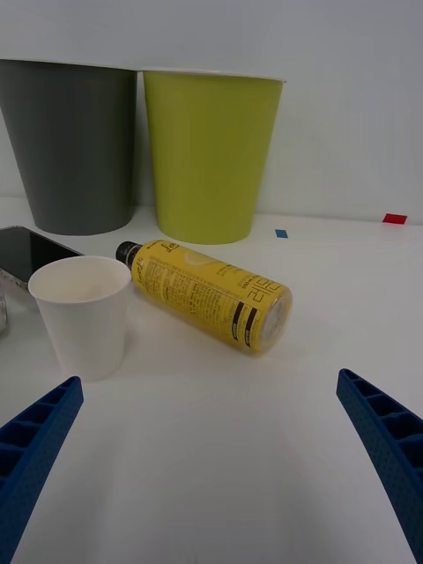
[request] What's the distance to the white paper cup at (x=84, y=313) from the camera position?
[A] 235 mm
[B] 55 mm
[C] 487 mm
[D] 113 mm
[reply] A
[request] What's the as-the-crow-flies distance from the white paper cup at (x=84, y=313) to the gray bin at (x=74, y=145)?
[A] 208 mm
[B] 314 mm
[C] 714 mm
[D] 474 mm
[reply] B
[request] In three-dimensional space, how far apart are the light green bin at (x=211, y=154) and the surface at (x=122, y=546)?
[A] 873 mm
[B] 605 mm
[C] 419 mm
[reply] C
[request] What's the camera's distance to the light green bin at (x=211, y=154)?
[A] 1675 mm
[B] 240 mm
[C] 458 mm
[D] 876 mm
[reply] C
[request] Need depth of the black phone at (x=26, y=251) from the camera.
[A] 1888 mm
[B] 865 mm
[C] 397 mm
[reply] C
